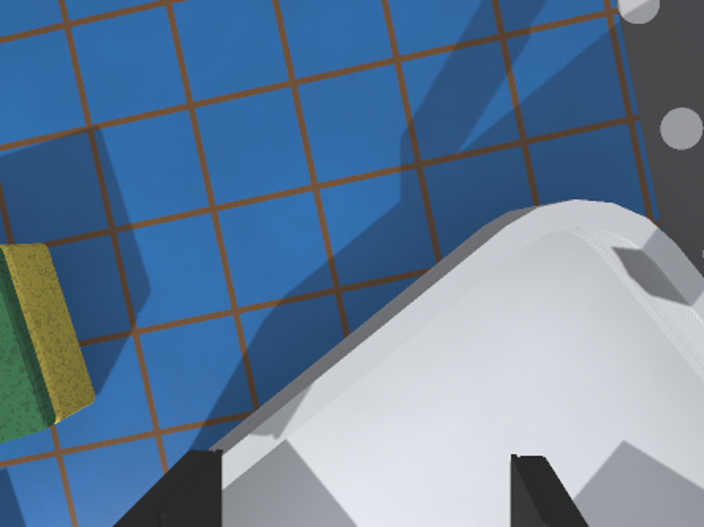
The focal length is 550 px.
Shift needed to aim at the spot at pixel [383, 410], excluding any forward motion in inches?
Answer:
0.1 in right; 0.1 in up
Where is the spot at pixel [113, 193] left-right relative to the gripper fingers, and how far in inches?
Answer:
3.8 in left
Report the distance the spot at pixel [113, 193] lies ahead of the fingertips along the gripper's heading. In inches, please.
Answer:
2.3 in
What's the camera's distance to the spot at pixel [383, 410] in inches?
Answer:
7.8 in
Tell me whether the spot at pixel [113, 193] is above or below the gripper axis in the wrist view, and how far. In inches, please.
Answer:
3.2 in up
